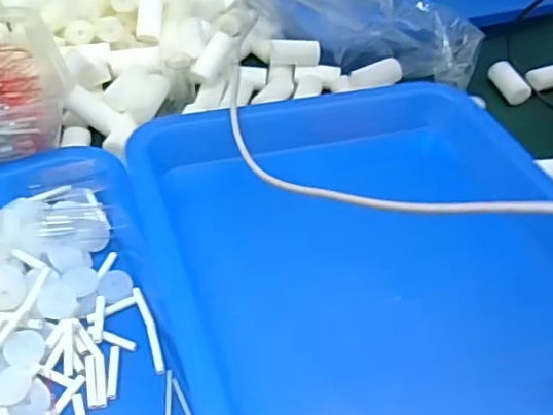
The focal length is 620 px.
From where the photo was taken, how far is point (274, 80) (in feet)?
1.748

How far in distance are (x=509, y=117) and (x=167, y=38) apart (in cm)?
30.5

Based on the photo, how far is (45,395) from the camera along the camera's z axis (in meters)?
0.332

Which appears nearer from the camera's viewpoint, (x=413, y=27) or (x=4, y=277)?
(x=4, y=277)

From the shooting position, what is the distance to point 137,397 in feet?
1.121

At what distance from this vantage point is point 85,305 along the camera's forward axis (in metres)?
0.368

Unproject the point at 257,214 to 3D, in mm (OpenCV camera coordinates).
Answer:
(-12, 4, 377)

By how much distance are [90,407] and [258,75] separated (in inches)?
12.15

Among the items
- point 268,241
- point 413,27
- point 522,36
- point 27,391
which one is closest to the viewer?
point 27,391

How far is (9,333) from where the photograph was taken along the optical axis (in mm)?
343

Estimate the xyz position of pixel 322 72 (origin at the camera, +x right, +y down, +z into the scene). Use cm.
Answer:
(3.9, -11.7, 53.9)

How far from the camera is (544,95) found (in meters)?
0.551

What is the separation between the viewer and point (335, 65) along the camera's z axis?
0.546 metres

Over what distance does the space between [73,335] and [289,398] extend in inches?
5.03

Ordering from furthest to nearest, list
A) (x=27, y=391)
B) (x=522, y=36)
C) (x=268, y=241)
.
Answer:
(x=522, y=36)
(x=268, y=241)
(x=27, y=391)

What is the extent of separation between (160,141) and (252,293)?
0.120m

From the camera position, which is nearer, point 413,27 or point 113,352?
point 113,352

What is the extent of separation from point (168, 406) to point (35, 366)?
0.076 metres

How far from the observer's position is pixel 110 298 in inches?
14.88

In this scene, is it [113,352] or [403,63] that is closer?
[113,352]

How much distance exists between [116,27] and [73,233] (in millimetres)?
199

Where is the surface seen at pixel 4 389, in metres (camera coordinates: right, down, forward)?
(-0.144, 0.096, 0.329)

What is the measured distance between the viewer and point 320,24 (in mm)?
531
